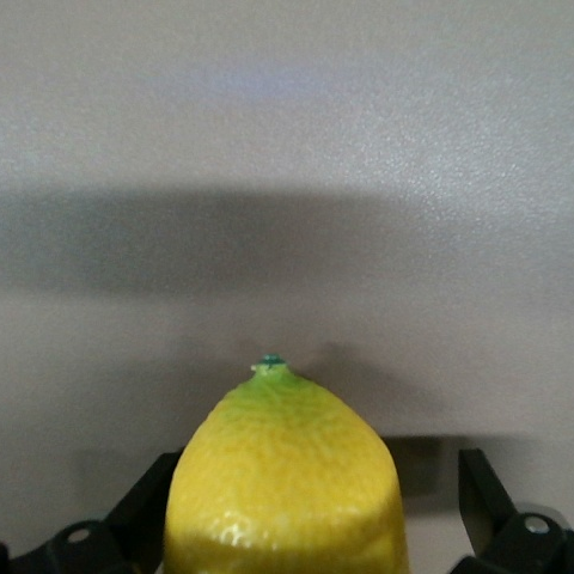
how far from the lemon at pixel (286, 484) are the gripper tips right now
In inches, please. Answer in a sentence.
From the end effector fingertips to the lemon at pixel (286, 484) it is 2.8 inches.
